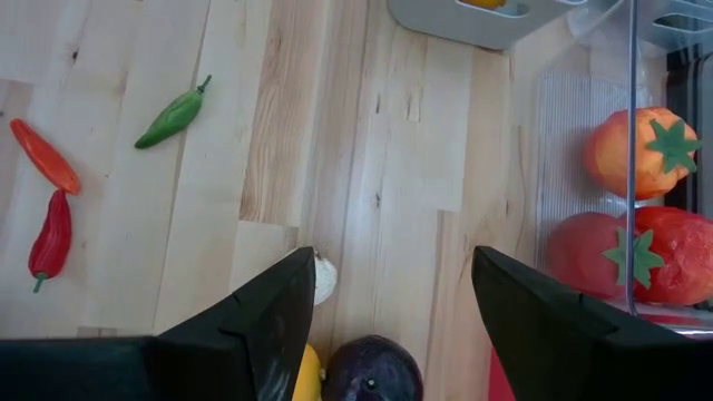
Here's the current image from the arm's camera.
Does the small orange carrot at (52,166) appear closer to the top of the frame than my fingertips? Yes.
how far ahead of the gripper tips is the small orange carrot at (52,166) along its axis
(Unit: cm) 12.2 cm along the approach axis.
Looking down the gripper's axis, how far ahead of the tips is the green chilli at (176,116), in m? 0.155 m.
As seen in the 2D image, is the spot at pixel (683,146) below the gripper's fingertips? No.
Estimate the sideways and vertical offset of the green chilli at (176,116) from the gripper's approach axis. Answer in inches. Aligning the claw with the green chilli at (176,116) in the end effector's frame takes 5.3 in left and 0.9 in up.
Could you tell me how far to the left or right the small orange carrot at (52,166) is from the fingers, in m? 0.203 m left to line up with the small orange carrot at (52,166).
